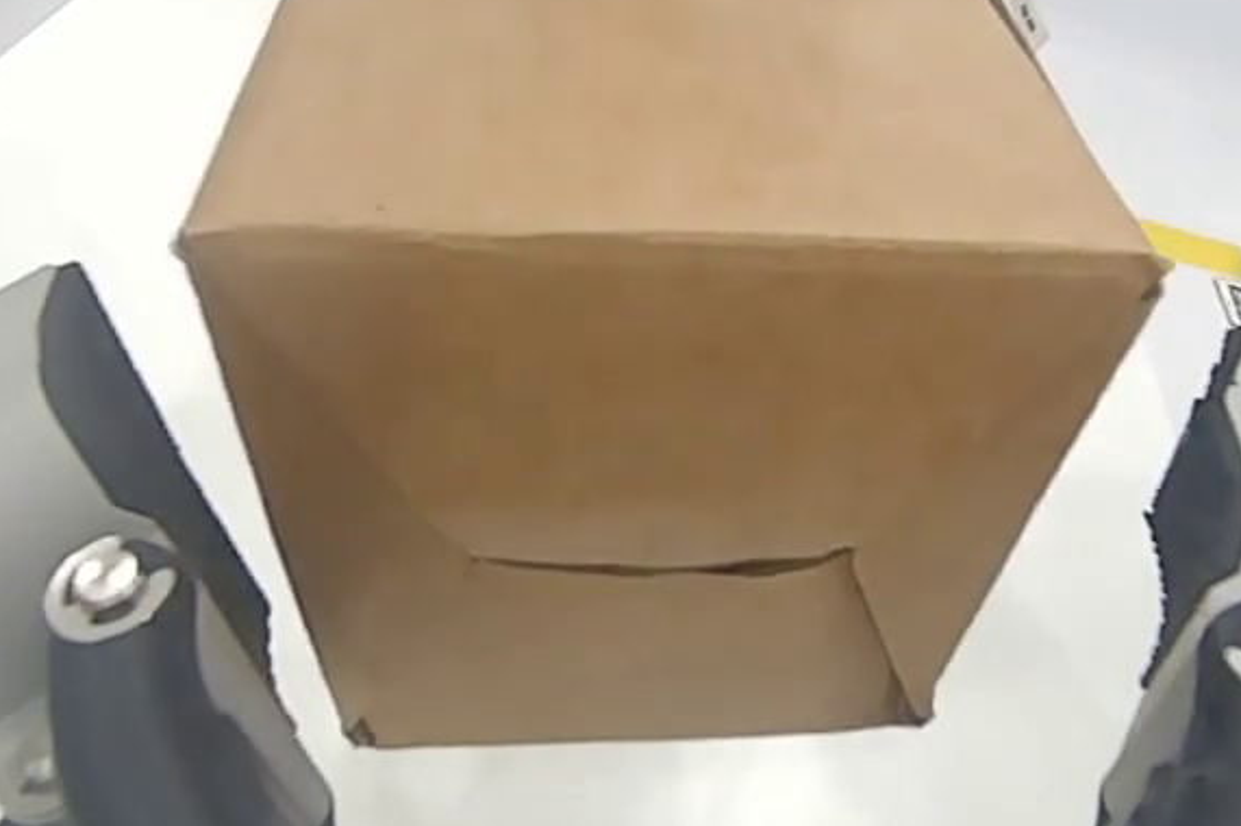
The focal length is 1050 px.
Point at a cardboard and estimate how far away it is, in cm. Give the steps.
Location: (666, 292)
Endpoints: (196, 285), (1109, 377)
Size in the image = sqrt((1109 - 196)^2 + (377 - 285)^2) = 918 px
Real size: about 8.2 cm
Distance = focal length * real size / size in the image = 1050 * 8.2 / 918 = 9.4 cm
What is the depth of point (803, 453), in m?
0.104
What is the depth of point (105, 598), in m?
0.080
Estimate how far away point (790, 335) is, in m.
0.093
